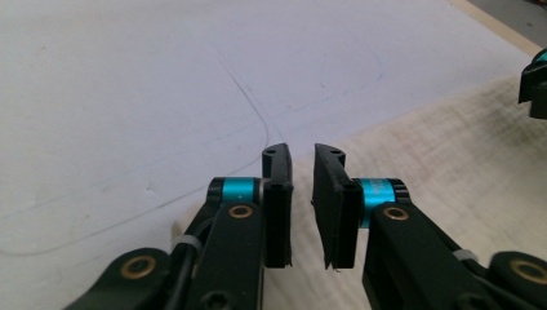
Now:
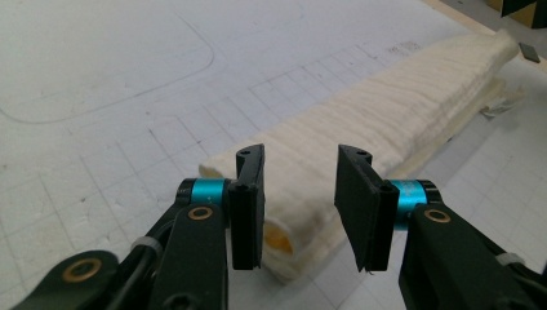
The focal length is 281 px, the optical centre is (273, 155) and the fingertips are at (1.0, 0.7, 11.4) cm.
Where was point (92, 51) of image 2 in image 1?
[114, 126]
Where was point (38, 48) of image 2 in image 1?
[48, 119]
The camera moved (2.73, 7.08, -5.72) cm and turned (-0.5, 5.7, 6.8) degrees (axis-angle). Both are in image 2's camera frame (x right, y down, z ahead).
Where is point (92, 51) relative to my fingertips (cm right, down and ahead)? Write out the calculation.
Same point in image 1: (114, 126)
Lens distortion: small
With the camera's turn undone = (114, 126) rotated by (0.5, -5.7, -6.8) degrees = (72, 144)
Parallax in y = 144 − 51 = 93 px
Pixels from centre = 144 − 155 = -11 px
Depth = (focal length × move down − pixels from centre × move ahead) / parallax = (281 × 7.08 − (-11) × (-5.72)) / 93 = (1989.48 − 62.92) / 93 = 1926.56 / 93 = 20.7 cm
Right of the camera ≈ -13.5 cm
Down from the camera ≈ -7.8 cm
Offset = (right, down, depth) − fingertips = (-13.5, -7.8, 20.7) − (1.0, 0.7, 11.4) = (-14.5, -8.5, 9.3) cm
Between the fingers? no
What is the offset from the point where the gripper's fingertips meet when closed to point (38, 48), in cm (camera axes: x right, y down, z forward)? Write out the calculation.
Same point in image 1: (48, 119)
Lens distortion: small
With the camera's turn undone = (48, 119) rotated by (0.5, -5.7, -6.8) degrees = (-5, 144)
Parallax in y = 144 − 48 = 96 px
Pixels from centre = 144 − 155 = -11 px
Depth = (focal length × move down − pixels from centre × move ahead) / parallax = (281 × 7.08 − (-11) × (-5.72)) / 96 = (1989.48 − 62.92) / 96 = 1926.56 / 96 = 20.1 cm
Right of the camera ≈ -17.0 cm
Down from the camera ≈ -7.7 cm
Offset = (right, down, depth) − fingertips = (-17.0, -7.7, 20.1) − (1.0, 0.7, 11.4) = (-18.0, -8.4, 8.7) cm
Between the fingers? no
